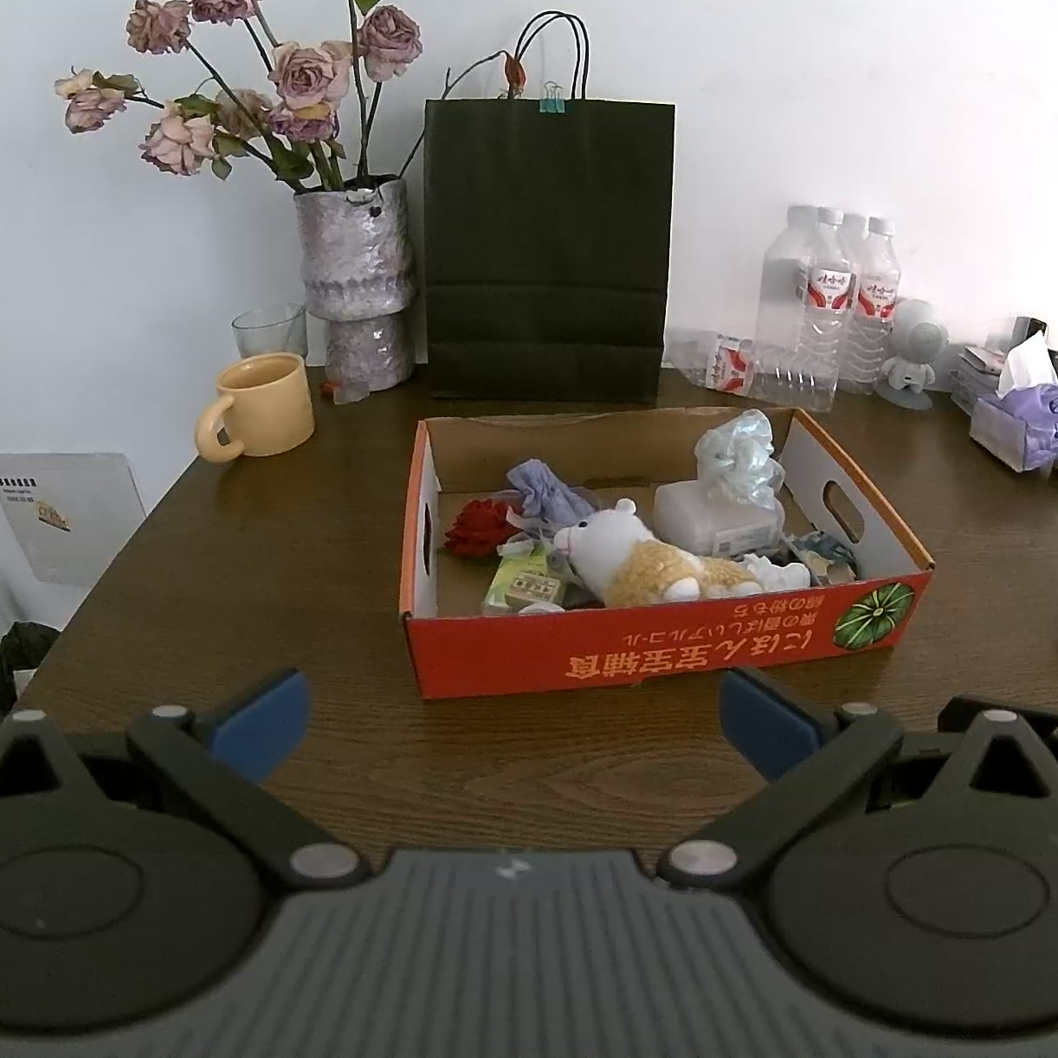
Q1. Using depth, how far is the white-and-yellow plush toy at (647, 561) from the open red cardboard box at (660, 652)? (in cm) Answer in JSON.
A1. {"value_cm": 5.4}

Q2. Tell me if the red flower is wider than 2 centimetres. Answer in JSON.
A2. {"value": true}

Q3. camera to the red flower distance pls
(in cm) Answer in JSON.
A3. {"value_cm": 46.3}

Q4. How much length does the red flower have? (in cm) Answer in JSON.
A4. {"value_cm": 5.7}

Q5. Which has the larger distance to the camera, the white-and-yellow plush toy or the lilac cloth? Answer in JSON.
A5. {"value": "lilac cloth"}

